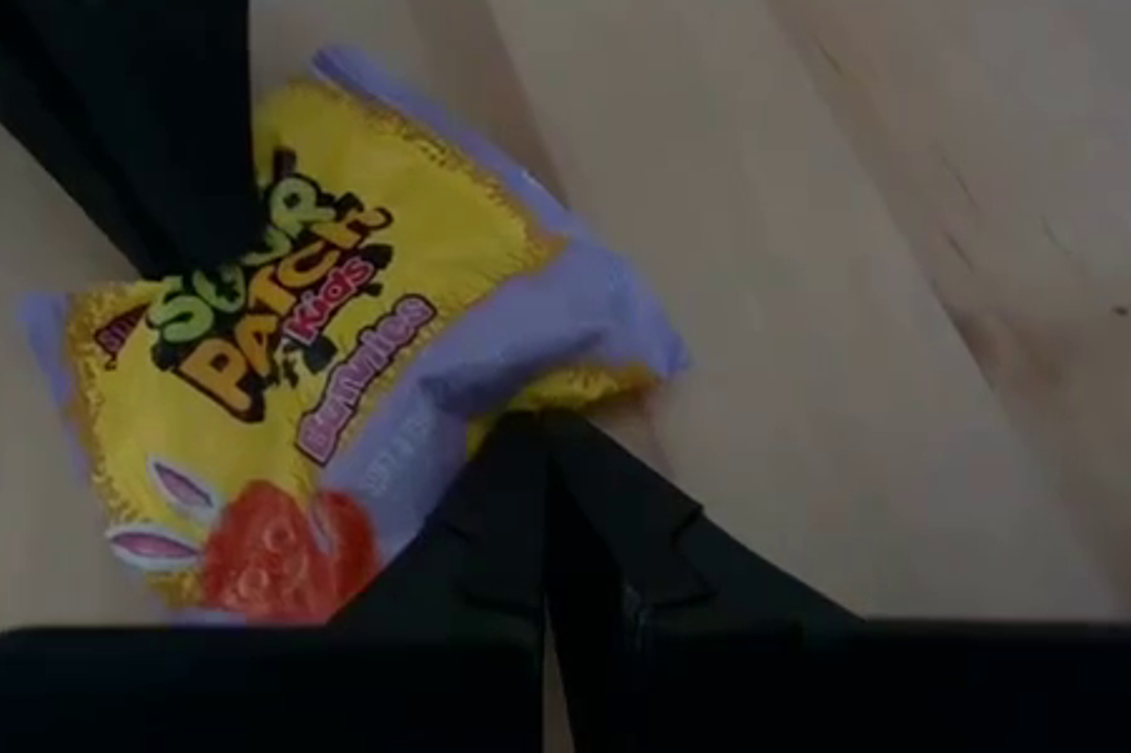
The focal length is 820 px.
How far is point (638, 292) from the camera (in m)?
0.113
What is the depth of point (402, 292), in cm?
11.3
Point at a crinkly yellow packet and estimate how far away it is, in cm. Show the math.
Location: (282, 385)
Edge pixels: (101, 493), (537, 185)
Size in pixels = √((537 − 101)² + (493 − 185)²) = 534 px
Actual size ≈ 7.5 cm
Distance = focal length × actual size ÷ size in pixels = 820 × 7.5 ÷ 534 = 11.5 cm
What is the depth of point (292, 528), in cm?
10.4
